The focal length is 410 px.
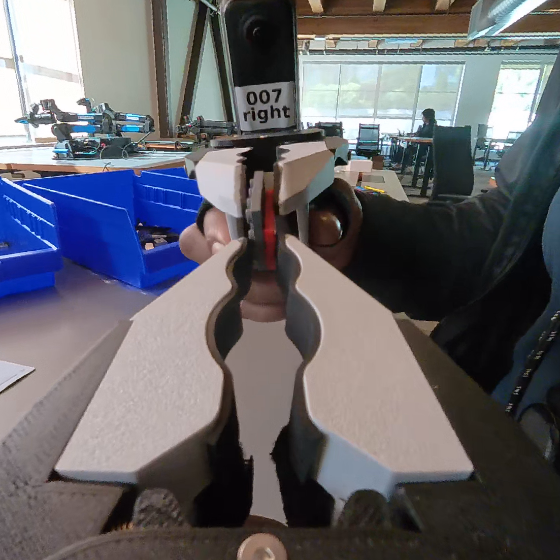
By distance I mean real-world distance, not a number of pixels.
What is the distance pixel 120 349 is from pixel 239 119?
23.0 centimetres

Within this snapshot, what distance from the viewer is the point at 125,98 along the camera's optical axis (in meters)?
4.87

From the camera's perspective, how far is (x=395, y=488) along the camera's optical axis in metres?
0.06

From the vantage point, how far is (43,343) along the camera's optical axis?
37.2 centimetres

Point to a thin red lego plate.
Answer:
(269, 232)

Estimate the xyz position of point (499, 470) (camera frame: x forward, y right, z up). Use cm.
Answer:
(6.6, 3.4, -3.0)

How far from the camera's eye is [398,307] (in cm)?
33.6

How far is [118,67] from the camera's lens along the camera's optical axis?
15.367 feet

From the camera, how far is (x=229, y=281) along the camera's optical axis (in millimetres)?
108

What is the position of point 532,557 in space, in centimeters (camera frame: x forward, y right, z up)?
(5.5, 3.3, -3.7)

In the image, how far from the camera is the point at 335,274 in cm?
11.2

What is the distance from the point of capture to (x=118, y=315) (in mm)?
433
